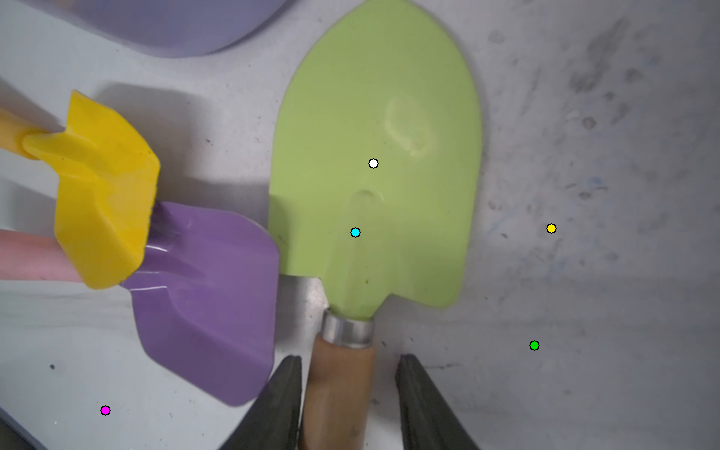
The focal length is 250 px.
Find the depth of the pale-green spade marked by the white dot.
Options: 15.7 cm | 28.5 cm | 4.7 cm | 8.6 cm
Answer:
8.6 cm
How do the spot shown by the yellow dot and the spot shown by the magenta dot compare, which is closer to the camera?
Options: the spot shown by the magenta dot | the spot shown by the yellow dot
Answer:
the spot shown by the yellow dot
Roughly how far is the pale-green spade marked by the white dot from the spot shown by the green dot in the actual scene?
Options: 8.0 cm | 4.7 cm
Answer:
8.0 cm
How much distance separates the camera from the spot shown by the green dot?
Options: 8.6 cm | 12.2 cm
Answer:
8.6 cm
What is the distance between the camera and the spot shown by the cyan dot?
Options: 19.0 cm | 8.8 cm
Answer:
8.8 cm
